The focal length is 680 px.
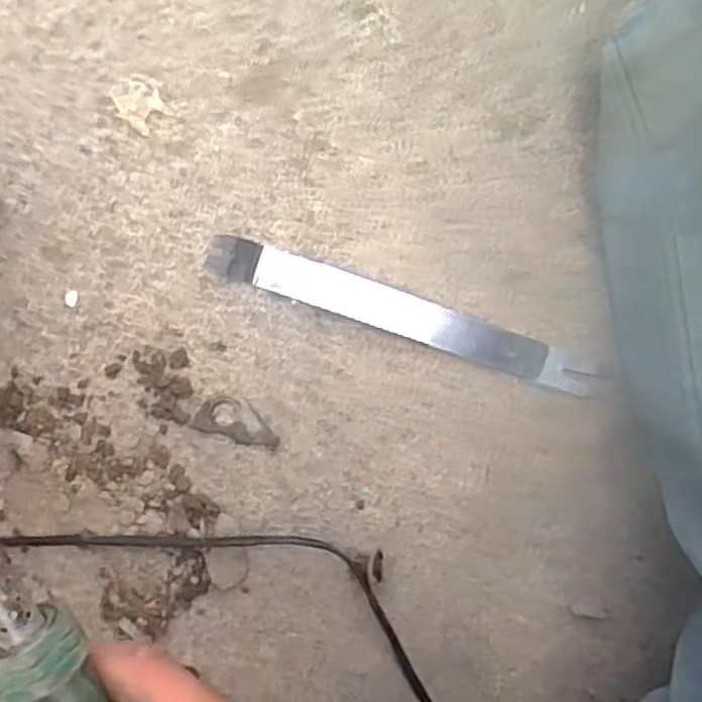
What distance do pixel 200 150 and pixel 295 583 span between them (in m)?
0.253

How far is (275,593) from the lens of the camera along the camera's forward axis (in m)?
0.395

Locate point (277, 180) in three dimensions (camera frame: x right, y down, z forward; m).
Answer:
(-0.041, -0.097, 0.385)

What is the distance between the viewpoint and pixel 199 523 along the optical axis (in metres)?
0.383

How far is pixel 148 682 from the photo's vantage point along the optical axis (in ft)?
0.684

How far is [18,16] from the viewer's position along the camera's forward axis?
0.372 meters

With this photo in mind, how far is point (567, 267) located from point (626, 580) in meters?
0.203

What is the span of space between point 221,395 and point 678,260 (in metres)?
0.259

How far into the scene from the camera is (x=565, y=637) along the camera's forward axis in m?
0.421

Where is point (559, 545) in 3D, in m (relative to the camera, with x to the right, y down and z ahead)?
(0.129, 0.120, 0.421)

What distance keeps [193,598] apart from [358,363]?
16.3cm

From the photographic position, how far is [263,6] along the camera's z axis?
0.382 metres

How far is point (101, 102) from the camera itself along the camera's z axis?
0.374 m

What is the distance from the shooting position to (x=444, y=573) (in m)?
0.409

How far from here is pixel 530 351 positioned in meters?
0.403

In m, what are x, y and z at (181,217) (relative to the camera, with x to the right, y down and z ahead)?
(-0.095, -0.075, 0.380)

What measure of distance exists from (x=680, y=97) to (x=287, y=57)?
0.211 meters

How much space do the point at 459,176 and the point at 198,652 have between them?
0.313 metres
